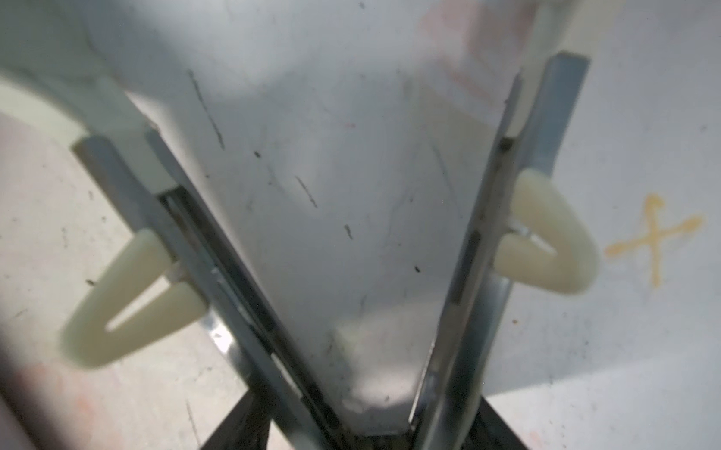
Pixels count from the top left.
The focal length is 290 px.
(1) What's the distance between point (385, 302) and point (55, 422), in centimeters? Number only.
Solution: 12.0
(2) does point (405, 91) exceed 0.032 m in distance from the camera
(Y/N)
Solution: Y
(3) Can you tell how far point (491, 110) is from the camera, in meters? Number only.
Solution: 0.075
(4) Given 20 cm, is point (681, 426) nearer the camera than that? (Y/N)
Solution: Y
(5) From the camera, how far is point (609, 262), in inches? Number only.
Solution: 3.4
